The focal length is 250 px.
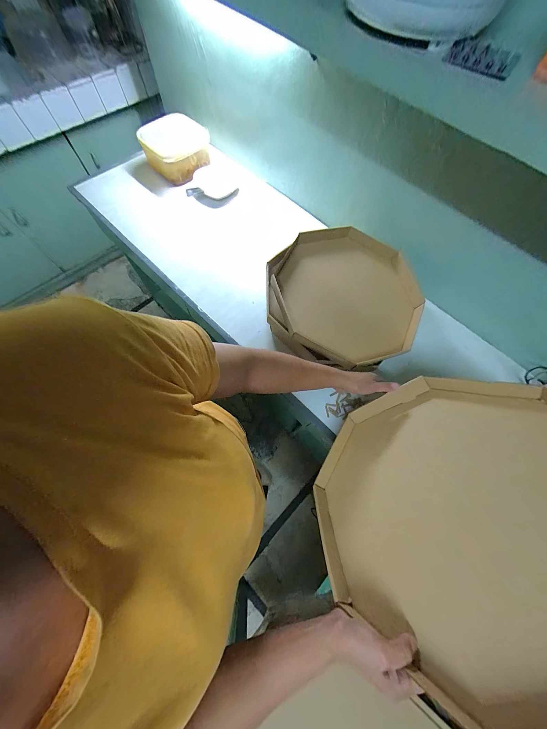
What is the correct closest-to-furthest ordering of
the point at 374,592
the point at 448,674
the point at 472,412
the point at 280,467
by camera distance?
the point at 448,674 < the point at 374,592 < the point at 472,412 < the point at 280,467

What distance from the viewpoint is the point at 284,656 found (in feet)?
0.994

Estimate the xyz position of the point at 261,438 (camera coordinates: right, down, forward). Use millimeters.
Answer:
(-65, 390, 1298)

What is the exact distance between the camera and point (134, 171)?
993 millimetres

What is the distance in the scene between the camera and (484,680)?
26.8 centimetres

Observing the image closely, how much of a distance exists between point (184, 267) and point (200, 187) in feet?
1.509

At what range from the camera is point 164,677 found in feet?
0.571

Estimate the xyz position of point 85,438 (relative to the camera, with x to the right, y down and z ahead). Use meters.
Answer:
(-0.111, 0.044, 0.145)

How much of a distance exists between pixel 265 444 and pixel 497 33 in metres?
1.343

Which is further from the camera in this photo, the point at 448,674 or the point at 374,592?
the point at 374,592

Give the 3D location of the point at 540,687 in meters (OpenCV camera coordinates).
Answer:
(0.270, 0.326, 0.248)

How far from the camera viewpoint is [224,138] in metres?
1.149

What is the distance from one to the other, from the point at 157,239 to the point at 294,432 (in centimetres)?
117.7

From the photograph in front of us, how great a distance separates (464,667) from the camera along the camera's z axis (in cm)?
28.1

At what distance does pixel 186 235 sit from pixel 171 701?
4.267 feet

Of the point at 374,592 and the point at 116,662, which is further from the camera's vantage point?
the point at 374,592

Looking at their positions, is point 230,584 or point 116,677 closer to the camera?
point 116,677

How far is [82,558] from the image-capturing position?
0.138 meters

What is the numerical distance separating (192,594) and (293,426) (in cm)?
111.4

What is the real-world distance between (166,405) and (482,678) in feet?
1.473

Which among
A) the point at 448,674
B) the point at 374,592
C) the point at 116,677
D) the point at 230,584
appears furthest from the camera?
the point at 374,592

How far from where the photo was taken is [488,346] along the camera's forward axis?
73.5 centimetres

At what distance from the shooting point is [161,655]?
0.174m
